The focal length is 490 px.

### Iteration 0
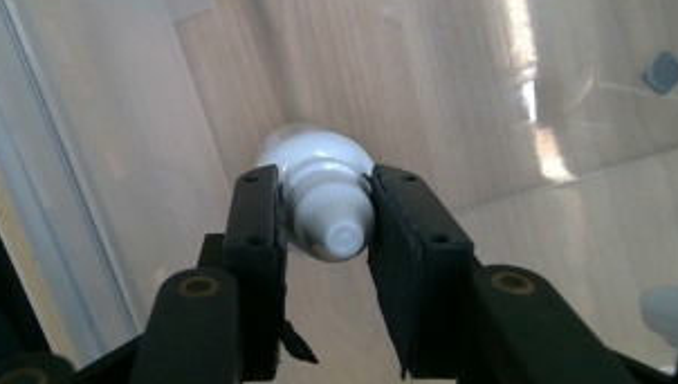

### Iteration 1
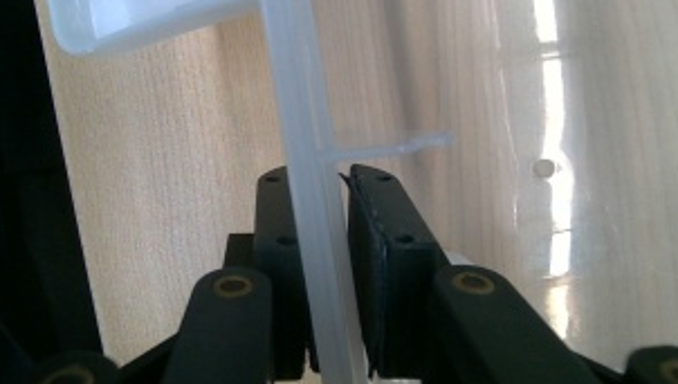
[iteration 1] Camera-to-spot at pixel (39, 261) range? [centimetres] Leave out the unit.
17.7

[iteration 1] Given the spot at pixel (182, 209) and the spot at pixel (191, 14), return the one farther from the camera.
spot at pixel (182, 209)

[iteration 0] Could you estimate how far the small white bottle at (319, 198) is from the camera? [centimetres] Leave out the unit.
9.4

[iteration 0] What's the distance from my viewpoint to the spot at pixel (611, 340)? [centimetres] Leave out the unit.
19.4

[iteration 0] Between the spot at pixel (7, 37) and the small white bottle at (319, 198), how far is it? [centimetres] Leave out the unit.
13.2

